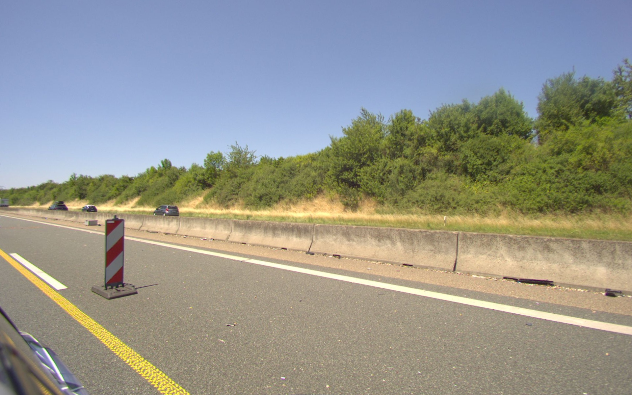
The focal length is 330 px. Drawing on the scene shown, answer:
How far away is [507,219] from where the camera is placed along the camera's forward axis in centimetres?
2363

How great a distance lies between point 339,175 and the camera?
130 feet

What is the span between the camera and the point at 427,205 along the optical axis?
2792 cm

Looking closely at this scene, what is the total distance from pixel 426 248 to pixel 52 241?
13.5 metres

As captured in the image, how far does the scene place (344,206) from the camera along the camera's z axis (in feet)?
113

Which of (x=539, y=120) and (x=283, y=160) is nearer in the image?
(x=539, y=120)

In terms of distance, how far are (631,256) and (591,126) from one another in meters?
29.8

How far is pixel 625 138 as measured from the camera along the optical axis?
22918 mm

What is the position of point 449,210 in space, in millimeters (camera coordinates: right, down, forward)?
(10950, 1104, 25939)

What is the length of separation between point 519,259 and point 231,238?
347 inches

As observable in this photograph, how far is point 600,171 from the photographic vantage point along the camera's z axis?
2210cm

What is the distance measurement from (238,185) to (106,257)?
4261 cm

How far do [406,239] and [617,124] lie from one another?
1191 inches

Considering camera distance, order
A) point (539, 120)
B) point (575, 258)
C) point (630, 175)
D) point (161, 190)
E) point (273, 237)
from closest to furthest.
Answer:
point (575, 258)
point (273, 237)
point (630, 175)
point (539, 120)
point (161, 190)

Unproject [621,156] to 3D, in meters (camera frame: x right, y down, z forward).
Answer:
(21.44, -2.69, 22.71)

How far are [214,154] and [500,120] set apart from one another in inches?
1793

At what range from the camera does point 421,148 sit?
109ft

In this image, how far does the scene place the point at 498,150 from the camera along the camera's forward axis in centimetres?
2867

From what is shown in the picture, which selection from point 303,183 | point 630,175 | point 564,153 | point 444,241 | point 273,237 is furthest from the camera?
point 303,183

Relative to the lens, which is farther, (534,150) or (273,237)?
(534,150)

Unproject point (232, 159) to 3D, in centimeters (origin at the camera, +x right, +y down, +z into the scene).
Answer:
(-1280, -576, 5334)

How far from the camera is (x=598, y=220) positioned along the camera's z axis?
2063 centimetres

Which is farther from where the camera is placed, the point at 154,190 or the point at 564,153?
the point at 154,190
